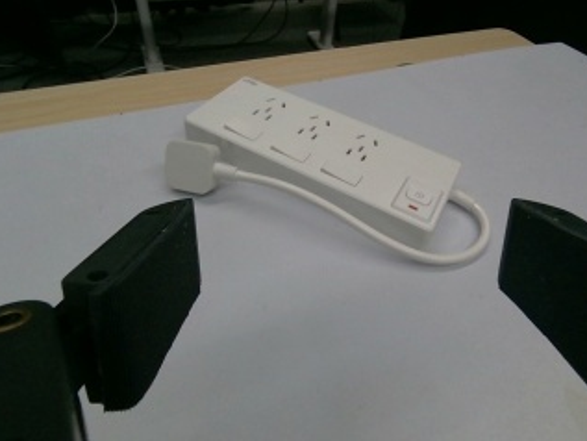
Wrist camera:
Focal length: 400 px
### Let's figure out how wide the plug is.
4.7 centimetres.

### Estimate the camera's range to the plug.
28.8 centimetres.

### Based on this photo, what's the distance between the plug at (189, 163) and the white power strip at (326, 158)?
10.1 centimetres.

